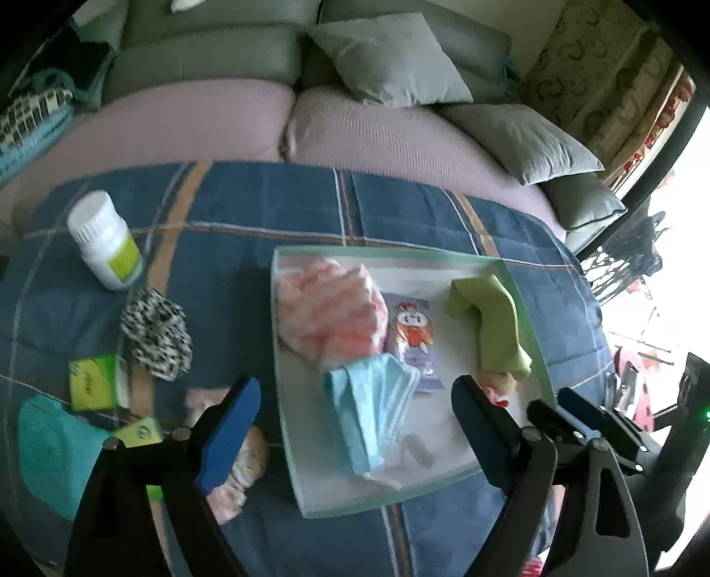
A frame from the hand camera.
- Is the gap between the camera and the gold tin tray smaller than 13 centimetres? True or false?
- I don't see any gold tin tray in this image.
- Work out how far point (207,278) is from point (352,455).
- About 20.9 centimetres apart.
